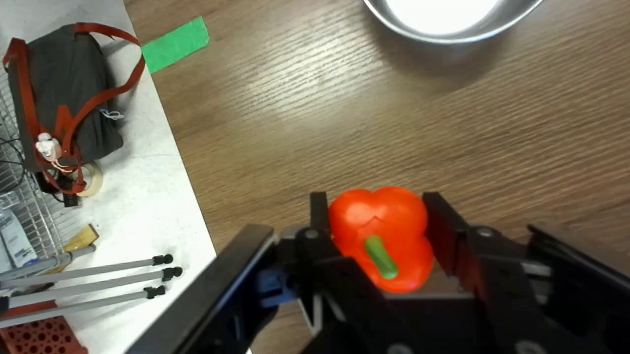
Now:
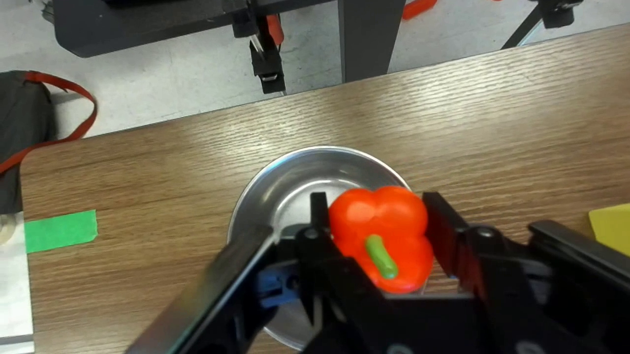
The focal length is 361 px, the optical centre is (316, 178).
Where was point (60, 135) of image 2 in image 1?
[118, 84]
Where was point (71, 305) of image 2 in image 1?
[202, 109]
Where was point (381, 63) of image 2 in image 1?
out of view
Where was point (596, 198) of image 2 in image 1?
out of view
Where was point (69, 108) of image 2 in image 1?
[119, 58]
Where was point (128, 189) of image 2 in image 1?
out of view
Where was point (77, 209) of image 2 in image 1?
[184, 21]
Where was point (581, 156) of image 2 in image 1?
out of view
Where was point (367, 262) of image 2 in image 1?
moved
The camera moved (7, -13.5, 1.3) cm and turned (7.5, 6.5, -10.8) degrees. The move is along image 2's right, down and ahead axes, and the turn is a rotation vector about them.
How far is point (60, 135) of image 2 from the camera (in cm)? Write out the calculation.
Match in image 1: (118, 84)
Lens distortion: small
With the camera's turn undone = (118, 84) rotated by (-7.5, -6.5, 10.8) degrees = (87, 88)
Disparity in y = 88 − 135 = -47 px
Pixels from centre = 88 − 178 = -90 px
Depth = (focal length × move down − pixels from centre × move ahead) ÷ disparity = (361 × (-13.5) − (-90) × 1.3) ÷ (-47) = (-4873.5 − (-117)) ÷ (-47) = -4756.5 ÷ (-47) = 101.2 cm
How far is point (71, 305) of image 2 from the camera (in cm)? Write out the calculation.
Match in image 1: (202, 109)
Lens distortion: small
With the camera's turn undone = (202, 109) rotated by (-7.5, -6.5, 10.8) degrees = (169, 131)
Disparity in y = 131 − 305 = -174 px
Pixels from centre = 131 − 178 = -47 px
Depth = (focal length × move down − pixels from centre × move ahead) ÷ disparity = (361 × (-13.5) − (-47) × 1.3) ÷ (-174) = (-4873.5 − (-61.1)) ÷ (-174) = -4812.4 ÷ (-174) = 27.7 cm
